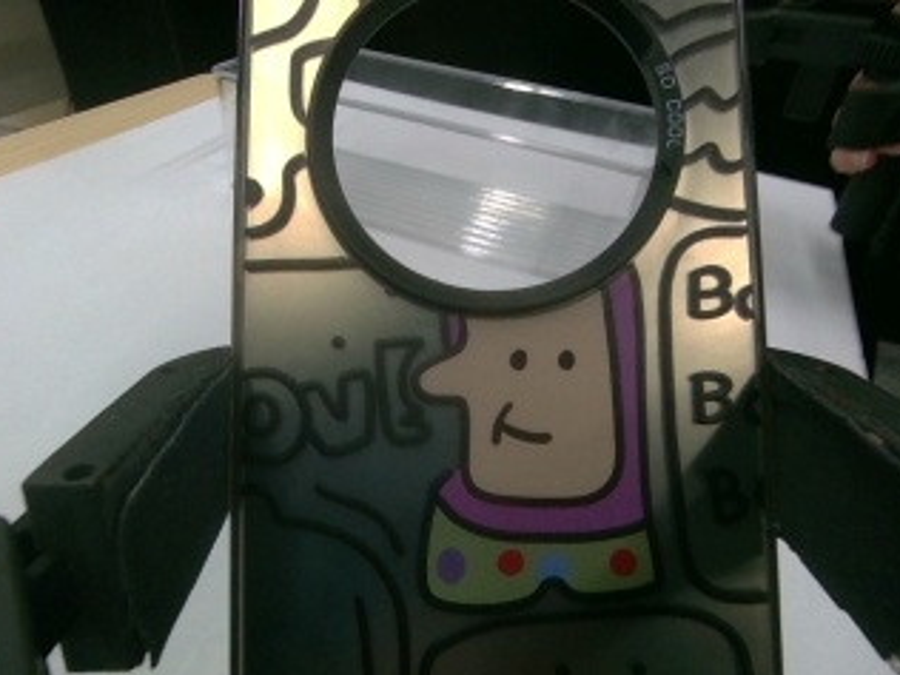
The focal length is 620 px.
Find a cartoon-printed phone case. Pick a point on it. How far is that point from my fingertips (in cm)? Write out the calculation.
Where the fingertips would meet: at (483, 383), depth: about 11.4 cm
Cartoon-printed phone case: at (499, 519), depth: about 8.1 cm
Ahead = object depth - fingertip depth = 8.1 - 11.4 = -3.3 cm
Right of the fingertips: about 0.0 cm
Down from the fingertips: about 1.6 cm
Straight-line distance = sqrt(ahead^2 + right^2 + down^2) = sqrt((-3.3)^2 + 0.0^2 + 1.6^2) = 3.7 cm
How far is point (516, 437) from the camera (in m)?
0.082
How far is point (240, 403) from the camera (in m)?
0.084
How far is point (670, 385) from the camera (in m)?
0.083
